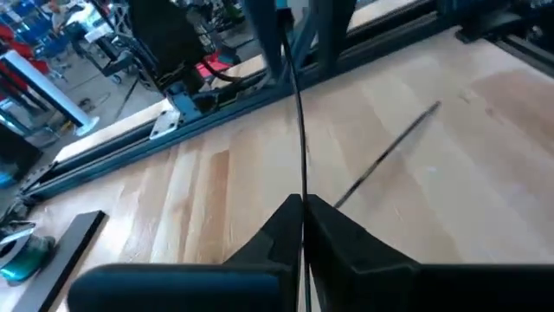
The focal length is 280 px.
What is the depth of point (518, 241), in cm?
16.9
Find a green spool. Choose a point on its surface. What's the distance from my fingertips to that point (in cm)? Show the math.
Where the fingertips would meet: at (304, 207), depth ≈ 11.0 cm
Green spool: at (26, 250), depth ≈ 34.9 cm
Forward = object depth - fingertip depth = 34.9 - 11.0 = 23.9 cm
Right of the fingertips ≈ -32.7 cm
Down from the fingertips ≈ 9.7 cm
Total distance = sqrt(forward^2 + right^2 + down^2) = sqrt(23.9^2 + (-32.7)^2 + 9.7^2) = 41.6 cm
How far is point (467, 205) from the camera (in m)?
0.195
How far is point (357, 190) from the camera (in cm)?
24.1
